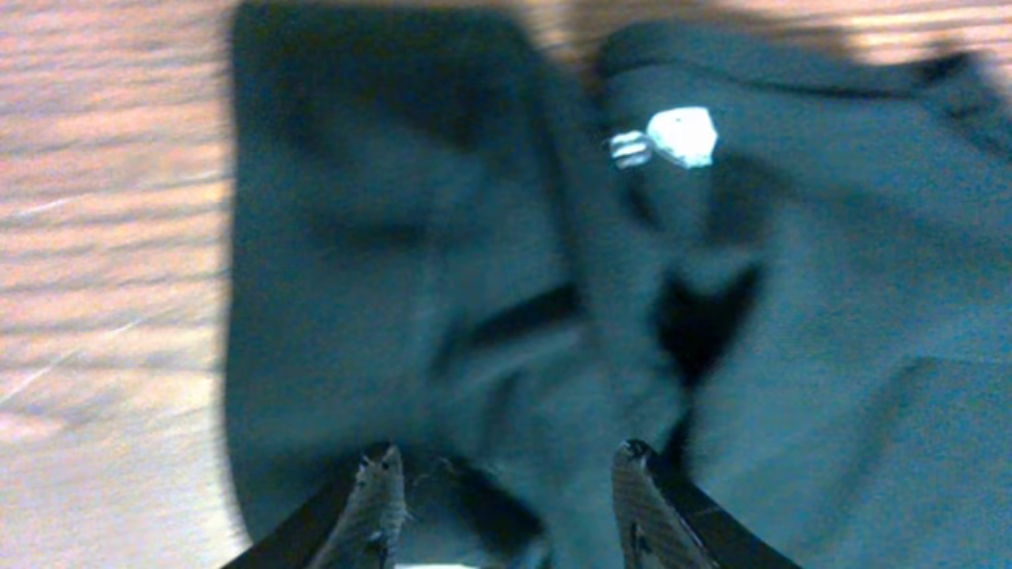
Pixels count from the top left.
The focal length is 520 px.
Operator: What's the minimum gripper opening that fits around the small white label at (x=680, y=128)? I need it in metres. No need to be exact.
Robot: 0.02
Operator: Need depth of the fabric at (x=514, y=305) from the camera. I need it in metres. No need to be exact.
Robot: 0.17
Operator: Compute the norm of the vector from the fabric at (x=514, y=305) to the small white label at (x=680, y=128). I need it in metres. No need to be exact.
Robot: 0.08
Operator: Can you tell how far the small white label at (x=680, y=128) is from the camera? I need it in metres. No need to be exact.
Robot: 0.16
